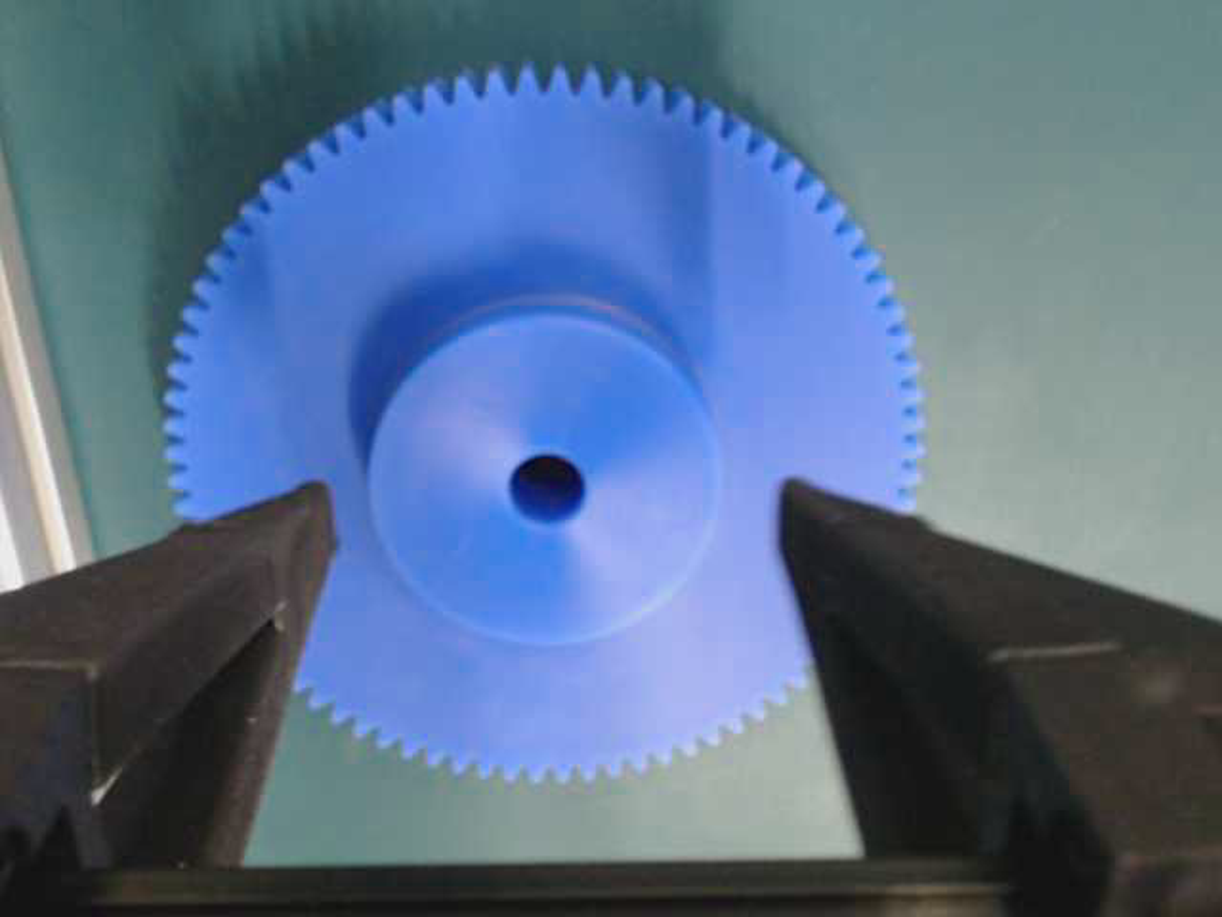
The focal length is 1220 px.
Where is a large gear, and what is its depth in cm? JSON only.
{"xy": [543, 478], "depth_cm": 20.4}
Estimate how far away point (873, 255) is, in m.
0.194
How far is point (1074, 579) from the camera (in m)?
0.116
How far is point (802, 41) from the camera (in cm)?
19.2
